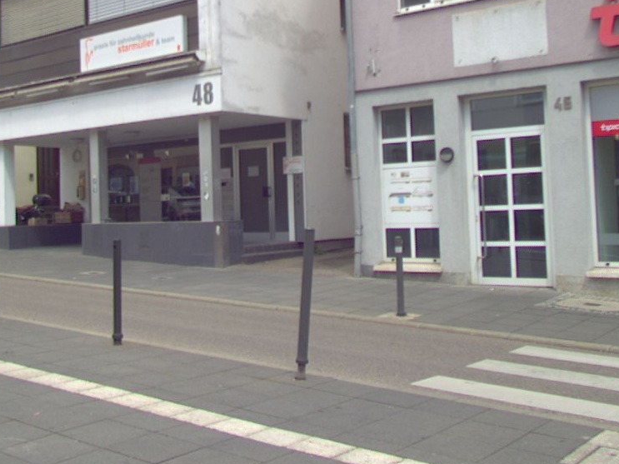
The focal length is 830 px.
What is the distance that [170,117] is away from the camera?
1597cm

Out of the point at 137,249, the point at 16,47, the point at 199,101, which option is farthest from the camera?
the point at 16,47

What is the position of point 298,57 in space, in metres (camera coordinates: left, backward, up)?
(0.24, -17.38, 3.56)

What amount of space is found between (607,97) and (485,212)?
228cm

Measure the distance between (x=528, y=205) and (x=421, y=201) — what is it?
207cm

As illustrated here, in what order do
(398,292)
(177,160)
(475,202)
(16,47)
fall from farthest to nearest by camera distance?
(177,160)
(16,47)
(475,202)
(398,292)

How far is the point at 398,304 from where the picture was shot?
439 inches

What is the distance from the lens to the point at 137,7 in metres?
16.7

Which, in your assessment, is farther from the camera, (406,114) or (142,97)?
(142,97)

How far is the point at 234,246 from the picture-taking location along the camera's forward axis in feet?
51.4

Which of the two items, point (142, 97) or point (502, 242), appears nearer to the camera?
point (502, 242)

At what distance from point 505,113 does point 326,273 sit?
4.01m

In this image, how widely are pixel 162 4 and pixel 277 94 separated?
2.95m

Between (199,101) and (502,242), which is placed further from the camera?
(199,101)

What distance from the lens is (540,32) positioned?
1203 cm

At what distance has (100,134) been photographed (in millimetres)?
17609

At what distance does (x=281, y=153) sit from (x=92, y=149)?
6049 mm

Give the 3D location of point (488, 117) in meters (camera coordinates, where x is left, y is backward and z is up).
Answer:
(-3.02, -14.61, 1.92)

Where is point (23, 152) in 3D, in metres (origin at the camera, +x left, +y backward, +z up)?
(8.63, -24.20, 2.28)

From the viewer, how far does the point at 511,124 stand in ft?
47.4

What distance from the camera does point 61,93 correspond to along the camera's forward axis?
59.0 feet

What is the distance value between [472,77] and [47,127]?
394 inches

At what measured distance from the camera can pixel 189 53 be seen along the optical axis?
50.5 feet
